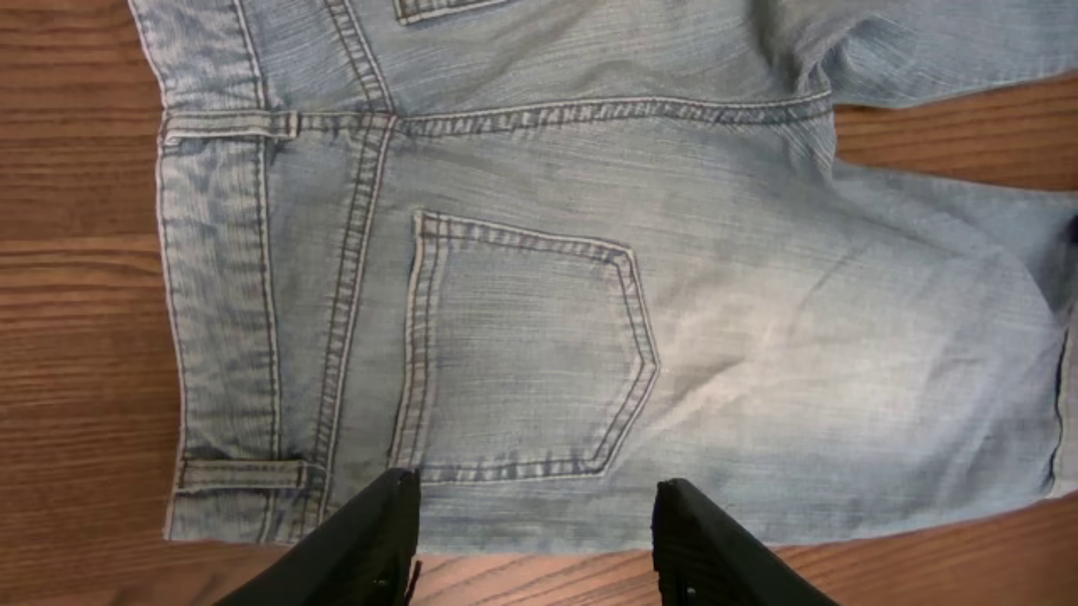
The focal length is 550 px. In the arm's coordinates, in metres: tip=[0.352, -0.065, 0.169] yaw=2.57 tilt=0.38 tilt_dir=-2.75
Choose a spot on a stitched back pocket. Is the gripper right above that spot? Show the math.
Stitched back pocket: at (533, 361)
Going straight down, the gripper lands at: (458, 321)
Error right in the image ≈ 0.037 m
Error up in the image ≈ -0.021 m
Image right, in the arm's axes = (cos(yaw), sin(yaw)) = (cos(2.57), sin(2.57)) = (-0.841, 0.541)
Image up, in the arm's axes = (-sin(yaw), cos(yaw)) = (-0.541, -0.841)
Move = error right * image right + error up * image up = 0.037 * (-0.841, 0.541) + (-0.021) * (-0.541, -0.841) = (-0.020, 0.038) m
Target = tip + move = (0.352, -0.065) + (-0.020, 0.038) = (0.332, -0.027) m
Distance to move = sqrt((-0.020)^2 + 0.038^2) = 0.043 m
Lined up (within 0.02 m)? 0.043 >= 0.02, so no
